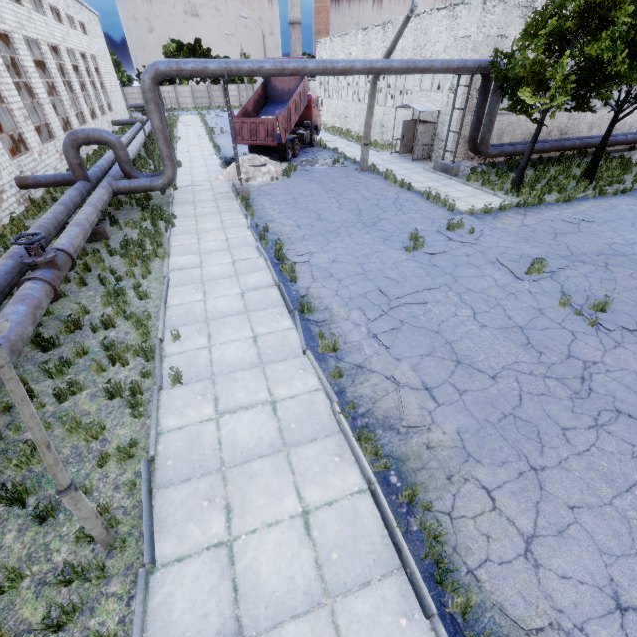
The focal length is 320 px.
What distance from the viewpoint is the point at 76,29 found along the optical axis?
3002 cm

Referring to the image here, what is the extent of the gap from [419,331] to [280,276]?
174 inches

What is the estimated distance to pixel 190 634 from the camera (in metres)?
3.45

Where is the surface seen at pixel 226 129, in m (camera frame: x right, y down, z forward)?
(-10.66, -21.92, 37.14)

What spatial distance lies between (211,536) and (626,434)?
669 centimetres

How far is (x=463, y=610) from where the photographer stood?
3464 mm

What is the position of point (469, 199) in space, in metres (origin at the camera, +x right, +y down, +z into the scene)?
(7.25, -5.71, 15.35)

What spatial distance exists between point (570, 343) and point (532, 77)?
13.2 meters

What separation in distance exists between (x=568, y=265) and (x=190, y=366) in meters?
11.1

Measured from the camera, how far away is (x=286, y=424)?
18.2ft

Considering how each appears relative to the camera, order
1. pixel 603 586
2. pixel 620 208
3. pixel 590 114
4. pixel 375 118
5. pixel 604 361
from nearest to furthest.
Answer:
pixel 603 586, pixel 604 361, pixel 620 208, pixel 590 114, pixel 375 118

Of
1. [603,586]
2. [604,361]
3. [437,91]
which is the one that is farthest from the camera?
[437,91]

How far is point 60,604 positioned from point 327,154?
2652 cm

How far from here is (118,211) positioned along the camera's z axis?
48.0ft

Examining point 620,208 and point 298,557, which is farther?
point 620,208

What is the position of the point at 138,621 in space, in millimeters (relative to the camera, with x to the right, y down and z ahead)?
(-1947, 3278, 3462)

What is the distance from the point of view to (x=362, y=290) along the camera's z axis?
8983 millimetres

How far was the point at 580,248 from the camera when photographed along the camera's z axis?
35.9ft

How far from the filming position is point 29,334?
6.19 metres

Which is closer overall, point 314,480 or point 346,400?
point 314,480

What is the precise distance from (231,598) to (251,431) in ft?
7.25

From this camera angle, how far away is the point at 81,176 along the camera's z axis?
46.0ft

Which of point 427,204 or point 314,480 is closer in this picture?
point 314,480
